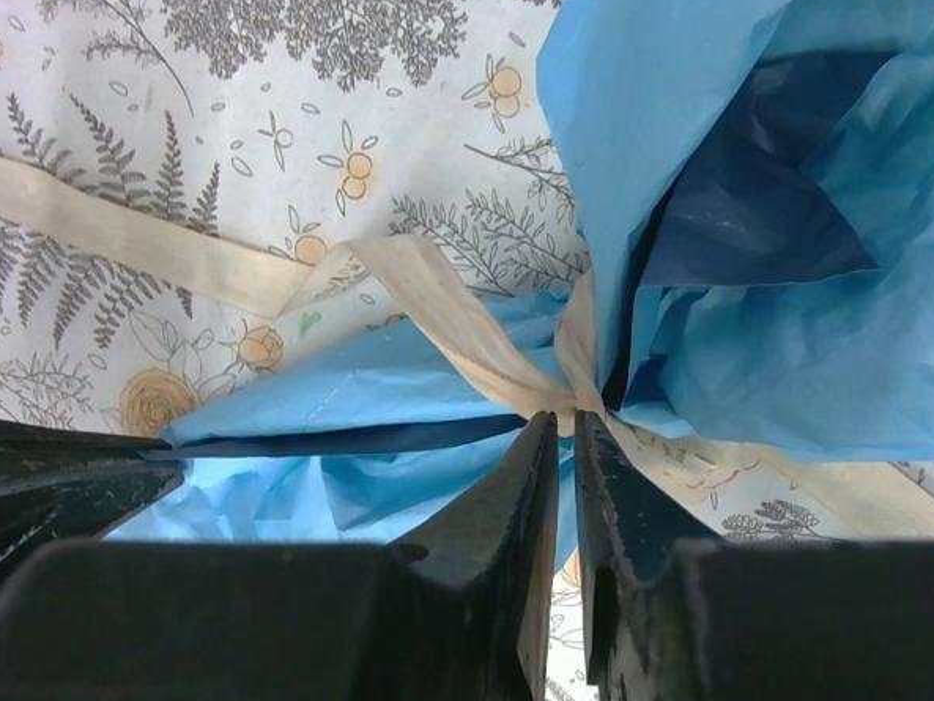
is it lined up with the cream ribbon at pixel (462,320) within 5 centimetres or not
Return a boolean. Answer: True
Along the gripper's pointing direction, would the cream ribbon at pixel (462,320) lie beyond a 7 centimetres advance? Return a boolean. Answer: False
